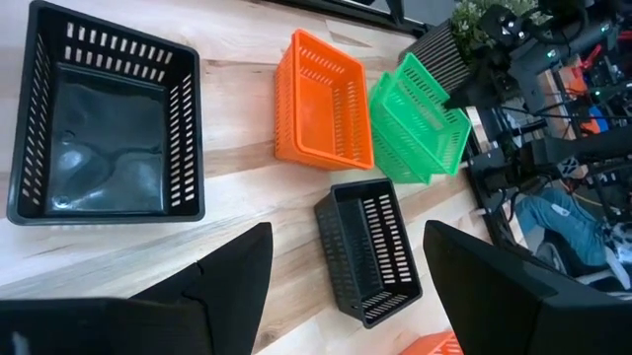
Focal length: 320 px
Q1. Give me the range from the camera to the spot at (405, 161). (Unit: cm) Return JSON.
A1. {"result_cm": 46.9}

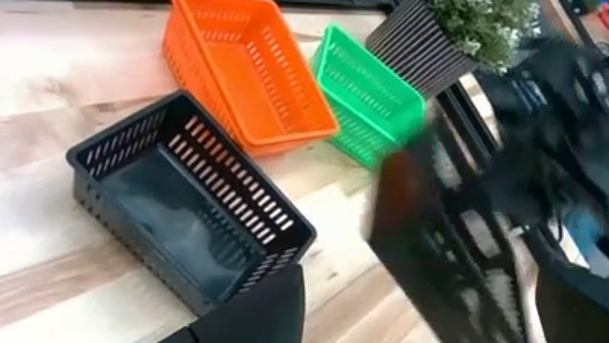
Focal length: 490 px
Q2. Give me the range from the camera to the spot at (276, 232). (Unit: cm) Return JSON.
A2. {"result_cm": 41.0}

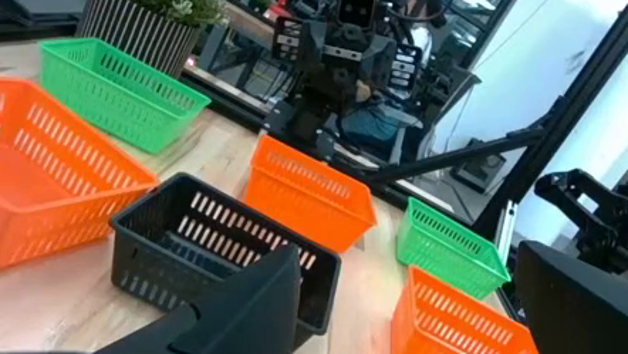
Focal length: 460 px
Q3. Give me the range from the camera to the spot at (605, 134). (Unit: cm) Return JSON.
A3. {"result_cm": 385.4}

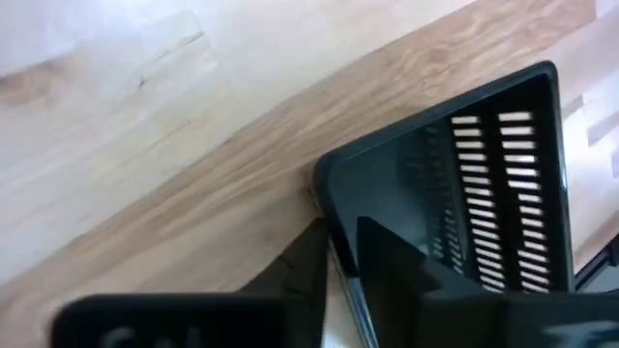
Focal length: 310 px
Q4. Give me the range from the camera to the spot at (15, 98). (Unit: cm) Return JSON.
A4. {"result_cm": 10.4}

